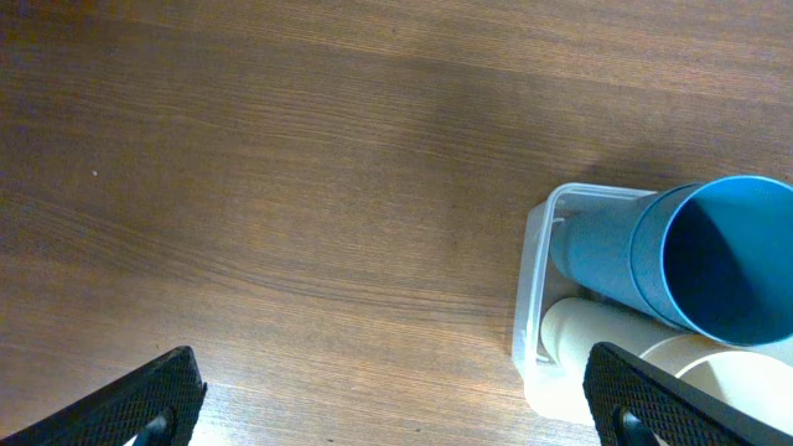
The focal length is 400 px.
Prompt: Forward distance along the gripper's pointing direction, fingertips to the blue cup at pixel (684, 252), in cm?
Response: 18.6 centimeters.

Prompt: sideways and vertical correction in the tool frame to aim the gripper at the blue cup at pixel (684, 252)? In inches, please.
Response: Right by 8.4 inches, down by 3.0 inches.

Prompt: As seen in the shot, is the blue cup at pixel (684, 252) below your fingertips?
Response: No.

